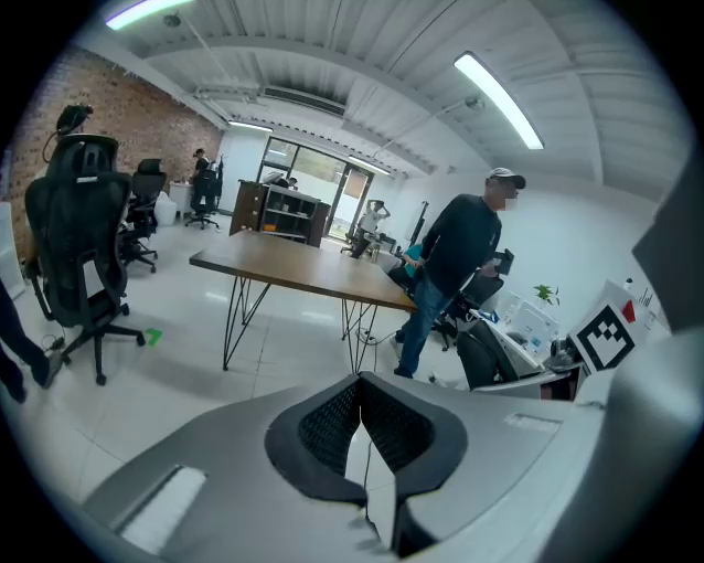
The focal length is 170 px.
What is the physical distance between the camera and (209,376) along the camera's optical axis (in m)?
0.69

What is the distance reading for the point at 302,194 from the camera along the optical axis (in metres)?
2.02

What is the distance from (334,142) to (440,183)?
9.780ft

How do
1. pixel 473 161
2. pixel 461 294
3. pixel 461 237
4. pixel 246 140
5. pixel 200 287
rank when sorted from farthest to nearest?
pixel 246 140, pixel 473 161, pixel 461 294, pixel 200 287, pixel 461 237

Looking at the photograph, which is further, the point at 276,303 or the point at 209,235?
the point at 209,235

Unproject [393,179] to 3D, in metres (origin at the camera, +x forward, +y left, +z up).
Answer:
(4.524, -1.256, 3.118)

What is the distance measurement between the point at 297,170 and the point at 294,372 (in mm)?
5167

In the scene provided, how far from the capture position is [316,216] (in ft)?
7.54

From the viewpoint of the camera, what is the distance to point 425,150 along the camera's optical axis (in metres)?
2.62

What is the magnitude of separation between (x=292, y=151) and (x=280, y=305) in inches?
188.81

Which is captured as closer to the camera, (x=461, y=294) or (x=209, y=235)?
(x=461, y=294)

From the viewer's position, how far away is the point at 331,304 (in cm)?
187.7

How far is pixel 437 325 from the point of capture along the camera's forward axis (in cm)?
199.5

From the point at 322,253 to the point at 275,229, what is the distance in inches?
63.10

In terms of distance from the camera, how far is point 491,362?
0.461 feet

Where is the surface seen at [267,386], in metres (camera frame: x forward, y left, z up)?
(0.806, 0.487, -0.608)

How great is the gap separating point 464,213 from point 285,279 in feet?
3.13

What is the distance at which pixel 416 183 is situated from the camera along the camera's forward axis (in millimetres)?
3727

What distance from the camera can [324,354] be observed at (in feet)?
3.89

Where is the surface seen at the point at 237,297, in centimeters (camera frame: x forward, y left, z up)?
(139.7, 108.1, -15.2)

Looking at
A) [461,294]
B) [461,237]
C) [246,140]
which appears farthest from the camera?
[246,140]

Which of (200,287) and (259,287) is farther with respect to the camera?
(259,287)

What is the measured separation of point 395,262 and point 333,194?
2822 mm
